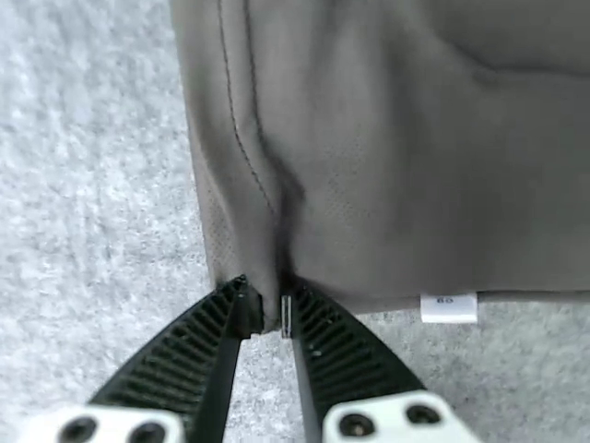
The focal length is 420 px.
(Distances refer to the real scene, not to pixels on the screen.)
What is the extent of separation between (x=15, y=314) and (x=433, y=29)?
16.3 cm

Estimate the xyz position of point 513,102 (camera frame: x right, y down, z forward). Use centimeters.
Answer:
(6.3, -3.1, 11.6)

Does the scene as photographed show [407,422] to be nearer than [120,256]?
Yes

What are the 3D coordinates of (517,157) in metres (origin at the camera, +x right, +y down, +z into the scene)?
(0.067, -0.017, 0.122)

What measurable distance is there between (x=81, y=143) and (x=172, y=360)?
0.07 metres

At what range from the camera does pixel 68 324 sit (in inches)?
5.95

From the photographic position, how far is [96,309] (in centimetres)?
14.8

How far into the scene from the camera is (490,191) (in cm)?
12.6

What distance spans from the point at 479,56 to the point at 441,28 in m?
0.01

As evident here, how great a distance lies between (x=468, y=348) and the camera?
15.5cm

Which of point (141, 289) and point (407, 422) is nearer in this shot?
point (407, 422)

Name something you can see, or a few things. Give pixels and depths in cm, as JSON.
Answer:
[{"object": "white label", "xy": [449, 307], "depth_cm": 13.8}]

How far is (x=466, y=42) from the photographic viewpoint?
11.0 centimetres

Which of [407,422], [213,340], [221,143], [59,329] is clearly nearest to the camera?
[407,422]

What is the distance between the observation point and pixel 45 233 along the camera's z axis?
0.14m

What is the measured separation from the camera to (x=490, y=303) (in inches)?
5.65

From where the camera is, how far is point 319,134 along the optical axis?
12.0 cm

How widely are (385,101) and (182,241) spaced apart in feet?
0.25
